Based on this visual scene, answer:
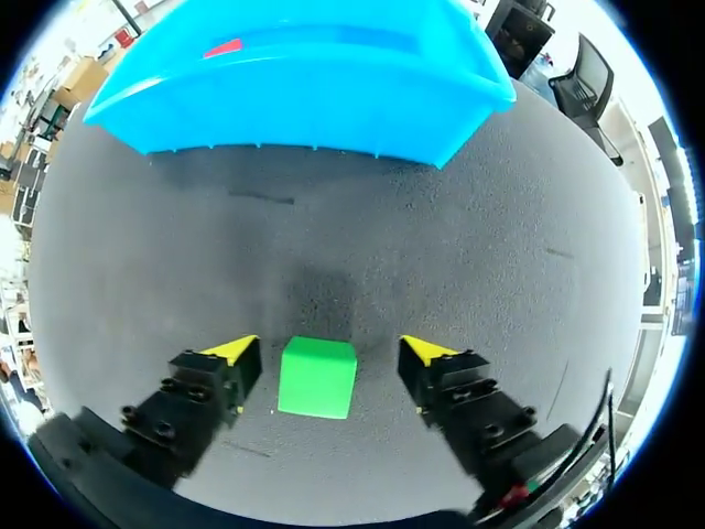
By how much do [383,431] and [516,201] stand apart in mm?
159

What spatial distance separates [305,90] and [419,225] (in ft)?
0.268

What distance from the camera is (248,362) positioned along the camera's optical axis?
0.278 feet

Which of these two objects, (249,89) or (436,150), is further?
(436,150)

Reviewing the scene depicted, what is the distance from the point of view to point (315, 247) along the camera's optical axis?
0.364 feet

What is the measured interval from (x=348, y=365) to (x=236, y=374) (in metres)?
0.043

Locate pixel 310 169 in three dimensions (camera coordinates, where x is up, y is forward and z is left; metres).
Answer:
(0.046, 0.115, 0.015)

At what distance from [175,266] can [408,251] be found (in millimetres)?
128

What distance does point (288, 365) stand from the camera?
0.079m

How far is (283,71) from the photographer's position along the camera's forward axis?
60 millimetres

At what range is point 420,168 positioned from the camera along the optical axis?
0.376 feet

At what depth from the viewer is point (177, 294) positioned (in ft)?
0.357

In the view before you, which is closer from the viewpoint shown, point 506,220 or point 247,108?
point 247,108

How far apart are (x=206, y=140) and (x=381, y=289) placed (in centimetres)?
13.0

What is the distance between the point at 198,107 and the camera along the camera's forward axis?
77 mm

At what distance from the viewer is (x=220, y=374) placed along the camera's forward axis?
63 millimetres

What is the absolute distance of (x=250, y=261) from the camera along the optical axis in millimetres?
110

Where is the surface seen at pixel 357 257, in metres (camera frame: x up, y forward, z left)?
(0.000, 0.110, -0.008)

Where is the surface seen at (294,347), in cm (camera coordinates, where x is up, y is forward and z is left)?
(-3.7, 8.9, 1.8)

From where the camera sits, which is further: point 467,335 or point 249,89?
point 467,335

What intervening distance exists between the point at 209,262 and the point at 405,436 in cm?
14.7
